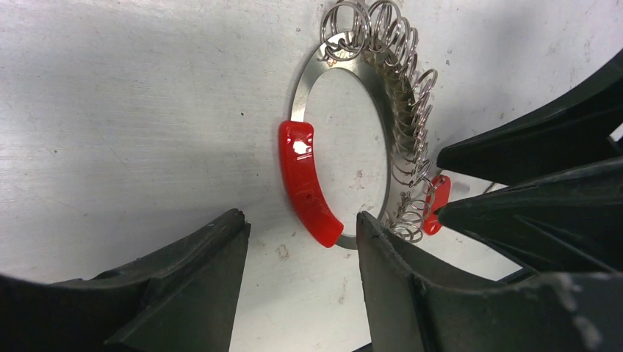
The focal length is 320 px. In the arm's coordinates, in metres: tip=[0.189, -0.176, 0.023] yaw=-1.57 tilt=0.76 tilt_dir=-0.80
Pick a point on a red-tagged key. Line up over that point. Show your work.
Red-tagged key: pixel (442, 192)
Spot straight below the gripper: (281, 202)
Offset right in the picture ≈ 0.132 m
Offset up in the picture ≈ -0.025 m (as if seen from straight overhead; perspective puts the point's pixel above the landing spot)
Picture right, in the arm's axes = (cos(yaw), sin(yaw)) = (cos(-1.57), sin(-1.57)) = (0.001, -1.000)
Picture up, in the arm's axes = (-sin(yaw), cos(yaw)) = (1.000, 0.001)
Move = offset right × picture right + offset up × picture up = 0.132 × (0.001, -1.000) + (-0.025) × (1.000, 0.001) = (-0.025, -0.132) m
Target = tip + move = (0.189, -0.176) + (-0.025, -0.132) = (0.164, -0.308) m
Length of the move = √((-0.025)² + (-0.132)²) = 0.134 m
Already lined up (within 0.02 m)? 0.134 ≥ 0.02, so no
